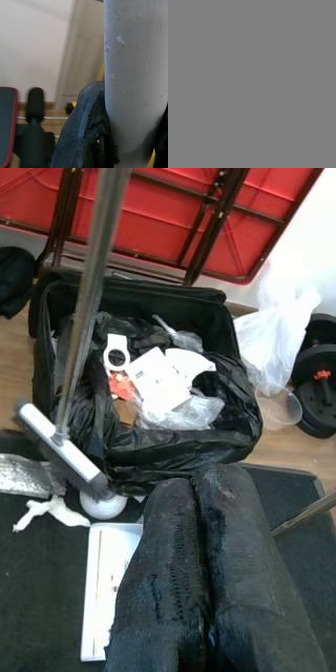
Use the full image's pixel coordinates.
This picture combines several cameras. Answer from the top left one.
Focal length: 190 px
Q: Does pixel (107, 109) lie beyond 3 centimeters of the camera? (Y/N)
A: Y
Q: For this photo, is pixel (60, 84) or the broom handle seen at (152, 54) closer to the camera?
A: The broom handle seen at (152, 54) is the nearer one.
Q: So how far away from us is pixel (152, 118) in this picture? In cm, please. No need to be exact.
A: Looks like 6 centimeters.
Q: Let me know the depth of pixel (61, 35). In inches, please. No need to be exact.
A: Roughly 34 inches.
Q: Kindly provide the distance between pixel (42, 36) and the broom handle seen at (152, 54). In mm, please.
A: It's about 843 millimeters.
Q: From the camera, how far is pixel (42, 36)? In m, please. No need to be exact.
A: 0.85 meters or so.
